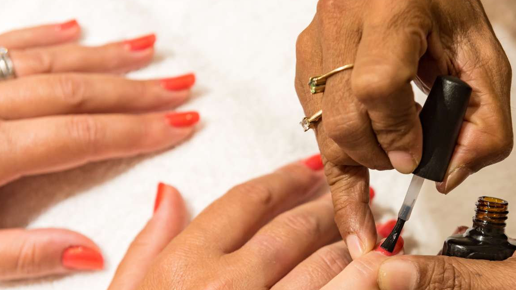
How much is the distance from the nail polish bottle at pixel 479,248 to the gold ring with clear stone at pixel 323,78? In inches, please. Roughly 3.7in.
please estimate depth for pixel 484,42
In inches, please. It's 12.2in away.
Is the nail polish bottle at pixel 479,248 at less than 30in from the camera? Yep.
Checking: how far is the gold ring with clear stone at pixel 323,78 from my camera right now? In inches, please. It's about 12.0in away.
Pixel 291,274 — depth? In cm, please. 36.1cm, roughly.
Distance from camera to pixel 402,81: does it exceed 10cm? Yep.
